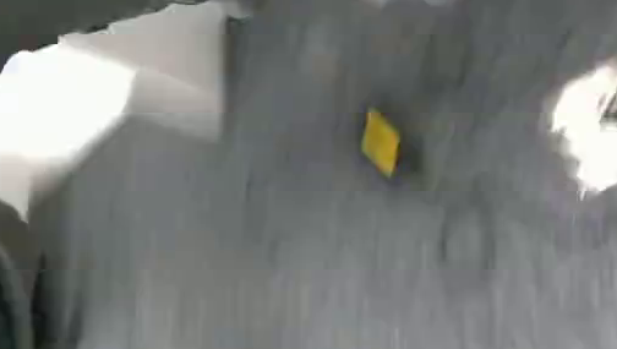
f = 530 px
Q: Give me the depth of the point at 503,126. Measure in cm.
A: 67.6 centimeters.
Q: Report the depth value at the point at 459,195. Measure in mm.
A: 695 millimeters.
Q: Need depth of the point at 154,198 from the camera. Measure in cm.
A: 118.4 centimeters.
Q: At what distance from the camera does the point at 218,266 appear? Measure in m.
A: 0.987 meters.
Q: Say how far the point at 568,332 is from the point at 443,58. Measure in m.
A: 0.409 meters.
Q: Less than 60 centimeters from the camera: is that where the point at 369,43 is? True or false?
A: False.
